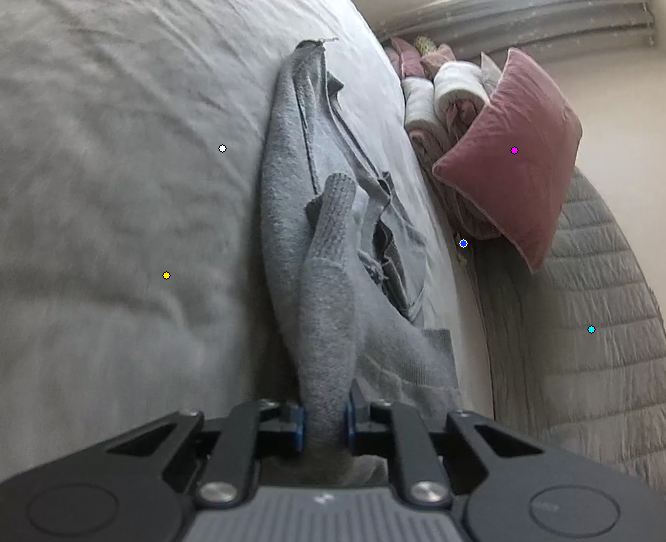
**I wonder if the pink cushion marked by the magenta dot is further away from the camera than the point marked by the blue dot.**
no

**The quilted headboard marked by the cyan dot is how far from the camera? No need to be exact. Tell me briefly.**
About 85 cm from the camera.

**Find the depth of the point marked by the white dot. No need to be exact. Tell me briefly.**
18 cm or so.

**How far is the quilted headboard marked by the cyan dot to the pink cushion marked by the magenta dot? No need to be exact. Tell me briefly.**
Somewhere around 56 cm.

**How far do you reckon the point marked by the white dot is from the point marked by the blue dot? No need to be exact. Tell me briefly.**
Looks like 102 cm.

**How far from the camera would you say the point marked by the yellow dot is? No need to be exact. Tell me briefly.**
13 cm from the camera.

